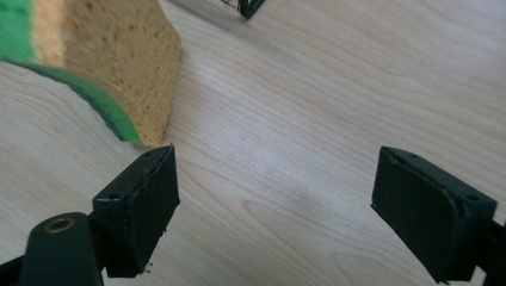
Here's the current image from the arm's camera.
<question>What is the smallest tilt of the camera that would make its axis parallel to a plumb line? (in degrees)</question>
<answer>Roughly 16 degrees</answer>
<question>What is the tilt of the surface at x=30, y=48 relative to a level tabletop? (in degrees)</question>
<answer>Roughly 25 degrees</answer>
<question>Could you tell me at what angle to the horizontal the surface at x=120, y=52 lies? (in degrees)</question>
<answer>Roughly 89 degrees</answer>
